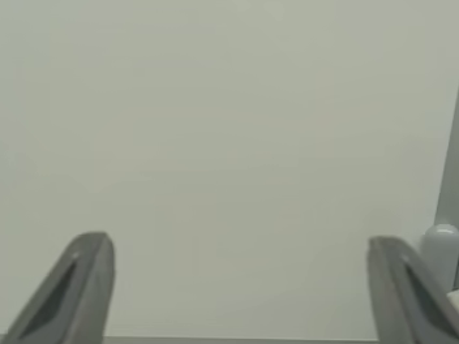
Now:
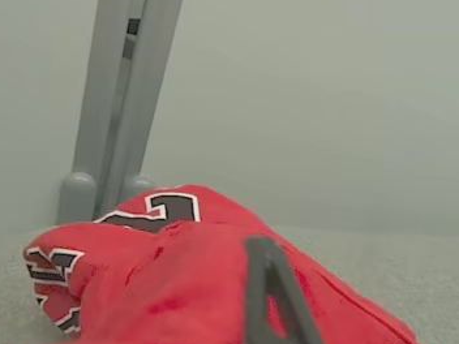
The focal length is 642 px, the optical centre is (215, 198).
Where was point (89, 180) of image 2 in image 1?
[453, 232]
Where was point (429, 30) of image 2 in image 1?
out of view
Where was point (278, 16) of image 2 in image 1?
out of view
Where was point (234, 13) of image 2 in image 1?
out of view
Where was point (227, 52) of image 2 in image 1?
out of view
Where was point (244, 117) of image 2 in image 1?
out of view
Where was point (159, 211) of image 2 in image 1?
out of view
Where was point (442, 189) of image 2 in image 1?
out of view
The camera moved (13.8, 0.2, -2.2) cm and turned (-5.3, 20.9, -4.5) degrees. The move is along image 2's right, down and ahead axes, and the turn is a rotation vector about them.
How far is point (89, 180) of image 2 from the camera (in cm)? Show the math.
Match in image 1: (453, 232)
Lens distortion: small
Without the rotation = (453, 232) rotated by (5.3, -20.9, 4.5) degrees = (208, 180)
Disparity in x = 208 - 89 = 119 px
Pixels from centre = 208 - 215 = -7 px
Depth = (focal length × move right - pixels from centre × move ahead) / disparity = (642 × 13.8 - (-7) × (-2.2)) / 119 = (8859.6 - 15.4) / 119 = 8844.2 / 119 = 74.3 cm
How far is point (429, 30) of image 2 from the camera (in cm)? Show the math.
Match in image 1: out of view, so can't triangulate
Depth ≈ 74.5 cm
